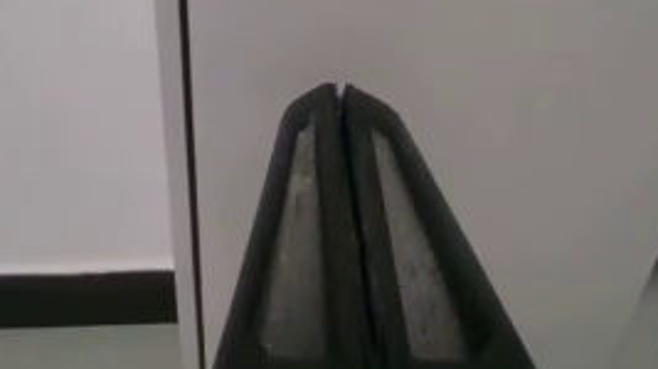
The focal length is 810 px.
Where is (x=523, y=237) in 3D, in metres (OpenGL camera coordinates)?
(0.085, -0.023, -0.370)

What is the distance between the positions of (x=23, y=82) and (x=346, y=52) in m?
0.358

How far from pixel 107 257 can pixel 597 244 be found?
0.433 metres

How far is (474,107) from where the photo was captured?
1.034ft

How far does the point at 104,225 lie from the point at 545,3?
1.520 ft

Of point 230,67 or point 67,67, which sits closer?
point 230,67

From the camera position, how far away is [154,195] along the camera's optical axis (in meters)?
0.645

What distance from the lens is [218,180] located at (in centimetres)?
31.2

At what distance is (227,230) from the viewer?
1.080 feet

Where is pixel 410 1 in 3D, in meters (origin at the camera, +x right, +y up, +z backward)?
(0.027, 0.063, -0.279)

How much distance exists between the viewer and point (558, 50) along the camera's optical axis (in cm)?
30.5

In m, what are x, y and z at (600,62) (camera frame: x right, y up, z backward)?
(0.102, 0.047, -0.313)

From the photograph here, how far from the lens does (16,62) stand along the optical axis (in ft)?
1.821

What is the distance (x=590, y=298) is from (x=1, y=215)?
17.97 inches

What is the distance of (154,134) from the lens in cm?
60.5

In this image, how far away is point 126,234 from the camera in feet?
2.202

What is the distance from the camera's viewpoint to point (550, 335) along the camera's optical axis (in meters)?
0.423

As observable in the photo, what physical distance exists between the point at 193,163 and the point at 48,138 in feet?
1.108

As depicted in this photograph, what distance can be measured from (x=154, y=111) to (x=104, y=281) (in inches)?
7.06
